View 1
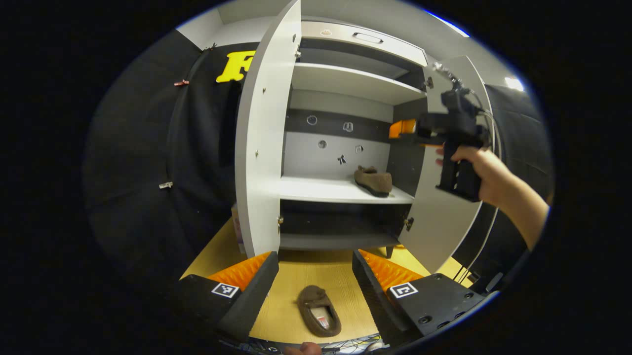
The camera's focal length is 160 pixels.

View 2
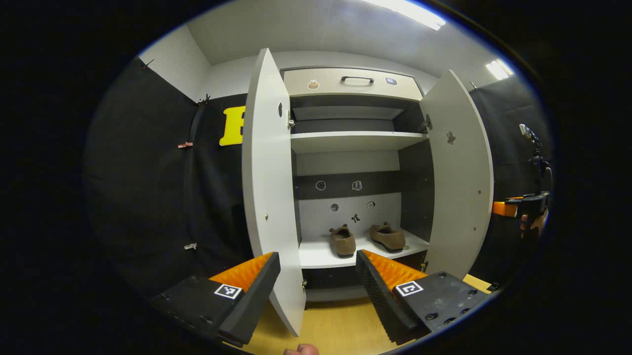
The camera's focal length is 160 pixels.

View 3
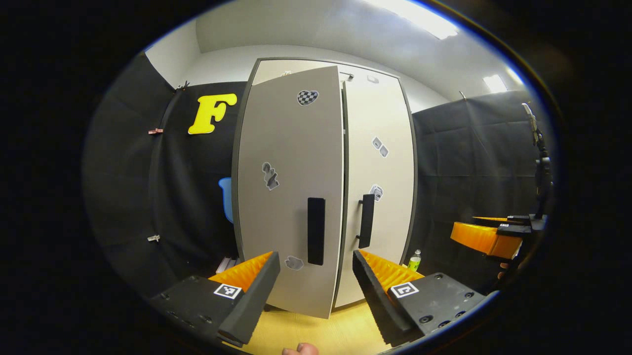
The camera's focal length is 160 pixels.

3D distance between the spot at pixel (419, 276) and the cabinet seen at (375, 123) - 39 cm
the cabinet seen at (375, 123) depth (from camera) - 36 cm
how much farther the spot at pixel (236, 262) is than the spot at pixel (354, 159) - 25 cm
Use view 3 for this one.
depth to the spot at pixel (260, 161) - 37 cm
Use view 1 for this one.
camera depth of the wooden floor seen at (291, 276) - 47 cm
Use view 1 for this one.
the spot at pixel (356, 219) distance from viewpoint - 70 cm
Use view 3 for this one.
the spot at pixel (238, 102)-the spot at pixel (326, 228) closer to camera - The spot at pixel (326, 228)
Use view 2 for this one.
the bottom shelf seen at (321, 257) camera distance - 50 cm
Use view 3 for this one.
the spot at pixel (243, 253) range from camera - 41 cm
